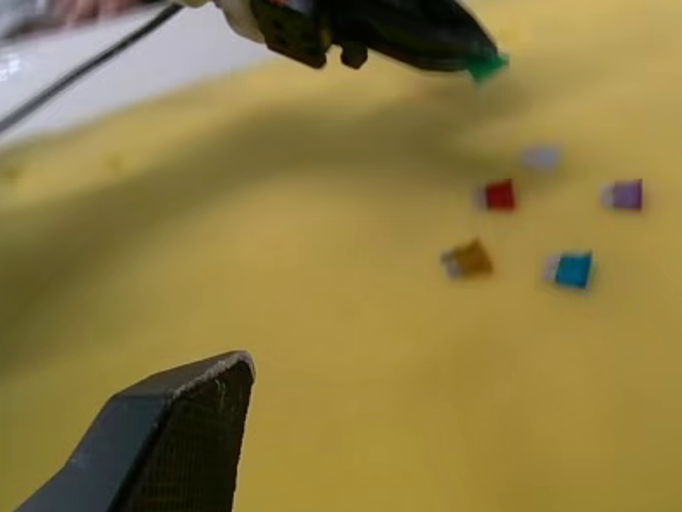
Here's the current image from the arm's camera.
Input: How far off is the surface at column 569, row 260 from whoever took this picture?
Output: ~26.1cm
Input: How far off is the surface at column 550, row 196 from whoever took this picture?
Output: ~30.1cm
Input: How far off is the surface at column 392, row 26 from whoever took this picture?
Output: ~30.1cm
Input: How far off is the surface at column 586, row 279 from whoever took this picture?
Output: ~25.2cm
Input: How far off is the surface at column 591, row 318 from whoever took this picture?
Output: ~23.8cm
